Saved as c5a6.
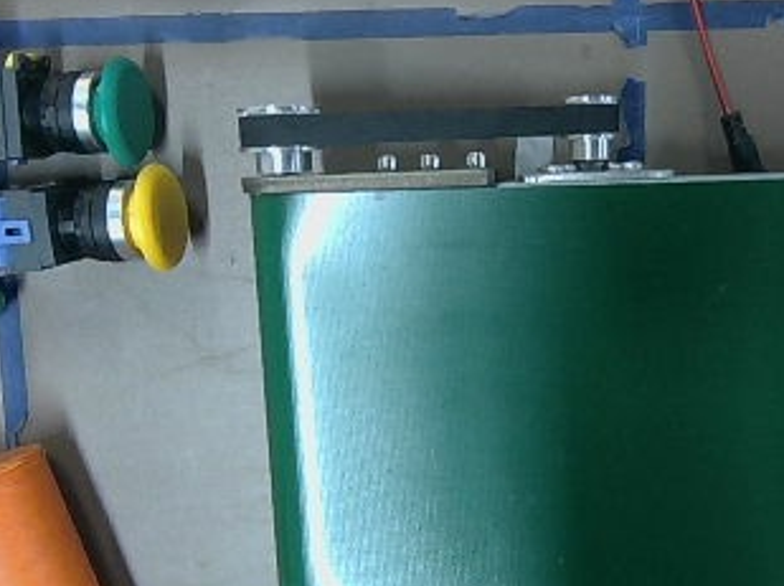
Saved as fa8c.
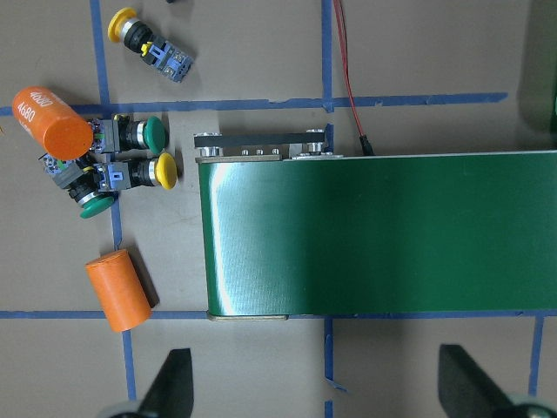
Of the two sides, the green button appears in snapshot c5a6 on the left.
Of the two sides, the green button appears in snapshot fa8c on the left.
